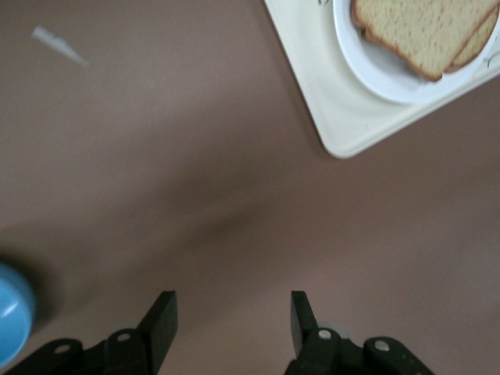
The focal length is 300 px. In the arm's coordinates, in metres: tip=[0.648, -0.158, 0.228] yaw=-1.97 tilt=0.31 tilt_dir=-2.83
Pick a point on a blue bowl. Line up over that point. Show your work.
Blue bowl: at (14, 312)
Where the gripper would land: (206, 184)
Error right in the image ≈ -0.241 m
Error up in the image ≈ -0.137 m
Image right, in the arm's axes = (cos(yaw), sin(yaw)) = (cos(-1.97), sin(-1.97)) = (-0.389, -0.921)
Image up, in the arm's axes = (-sin(yaw), cos(yaw)) = (0.921, -0.389)
Move = error right · image right + error up · image up = -0.241 · (-0.389, -0.921) + (-0.137) · (0.921, -0.389) = (-0.032, 0.275) m
Target = tip + move = (0.648, -0.158) + (-0.032, 0.275) = (0.616, 0.117) m
Length of the move = √((-0.032)² + 0.275²) = 0.277 m
Lined up already (within 0.02 m)? 0.277 ≥ 0.02, so no
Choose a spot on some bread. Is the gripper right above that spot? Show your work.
Bread: at (427, 33)
Where the gripper would land: (206, 184)
Error right in the image ≈ 0.271 m
Error up in the image ≈ 0.172 m
Image right, in the arm's axes = (cos(yaw), sin(yaw)) = (cos(-1.97), sin(-1.97)) = (-0.389, -0.921)
Image up, in the arm's axes = (-sin(yaw), cos(yaw)) = (0.921, -0.389)
Move = error right · image right + error up · image up = 0.271 · (-0.389, -0.921) + 0.172 · (0.921, -0.389) = (0.053, -0.316) m
Target = tip + move = (0.648, -0.158) + (0.053, -0.316) = (0.701, -0.474) m
Length of the move = √(0.053² + (-0.316)²) = 0.320 m
Lined up (within 0.02 m)? 0.320 ≥ 0.02, so no
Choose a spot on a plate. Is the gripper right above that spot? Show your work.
Plate: at (380, 70)
Where the gripper would land: (206, 184)
Error right in the image ≈ 0.233 m
Error up in the image ≈ 0.132 m
Image right, in the arm's axes = (cos(yaw), sin(yaw)) = (cos(-1.97), sin(-1.97)) = (-0.389, -0.921)
Image up, in the arm's axes = (-sin(yaw), cos(yaw)) = (0.921, -0.389)
Move = error right · image right + error up · image up = 0.233 · (-0.389, -0.921) + 0.132 · (0.921, -0.389) = (0.031, -0.266) m
Target = tip + move = (0.648, -0.158) + (0.031, -0.266) = (0.679, -0.424) m
Length of the move = √(0.031² + (-0.266)²) = 0.268 m
Lined up (within 0.02 m)? 0.268 ≥ 0.02, so no
